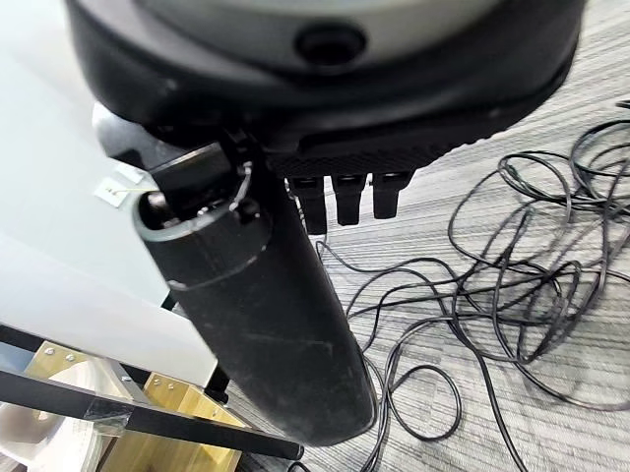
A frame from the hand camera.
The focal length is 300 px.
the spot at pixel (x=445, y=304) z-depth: 40 centimeters.
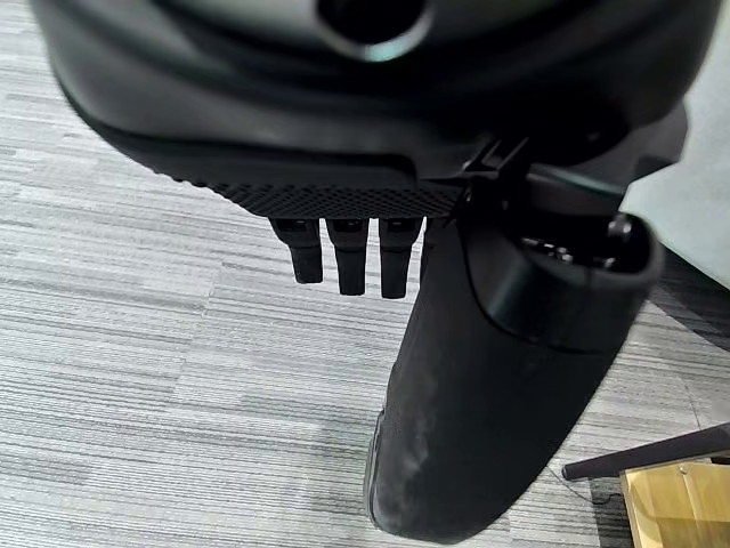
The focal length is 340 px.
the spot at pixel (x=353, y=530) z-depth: 46 centimeters.
